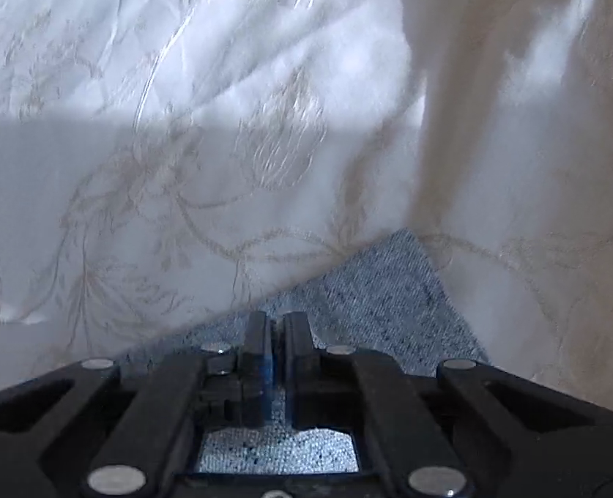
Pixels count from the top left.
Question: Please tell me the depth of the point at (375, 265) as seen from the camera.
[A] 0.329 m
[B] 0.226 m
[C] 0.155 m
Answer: [B] 0.226 m

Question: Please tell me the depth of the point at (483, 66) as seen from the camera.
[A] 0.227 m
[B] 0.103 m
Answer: [A] 0.227 m

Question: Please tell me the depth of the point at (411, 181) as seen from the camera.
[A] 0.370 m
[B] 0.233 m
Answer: [B] 0.233 m

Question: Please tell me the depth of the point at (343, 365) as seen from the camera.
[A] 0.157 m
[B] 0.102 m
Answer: [B] 0.102 m

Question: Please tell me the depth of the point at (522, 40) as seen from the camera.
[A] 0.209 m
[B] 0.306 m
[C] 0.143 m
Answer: [A] 0.209 m

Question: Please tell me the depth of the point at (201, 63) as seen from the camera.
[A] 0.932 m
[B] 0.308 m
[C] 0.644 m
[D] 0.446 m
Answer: [B] 0.308 m

